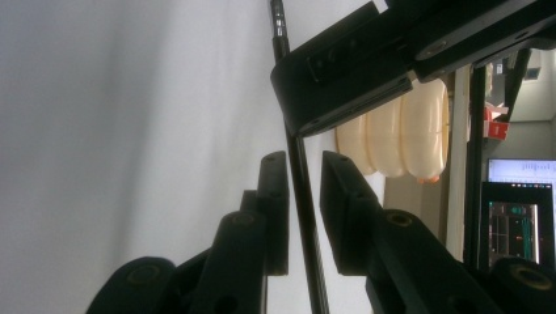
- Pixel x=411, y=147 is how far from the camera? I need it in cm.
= 26.6
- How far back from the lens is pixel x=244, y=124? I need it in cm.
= 18.5
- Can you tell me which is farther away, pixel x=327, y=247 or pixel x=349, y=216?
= pixel x=327, y=247
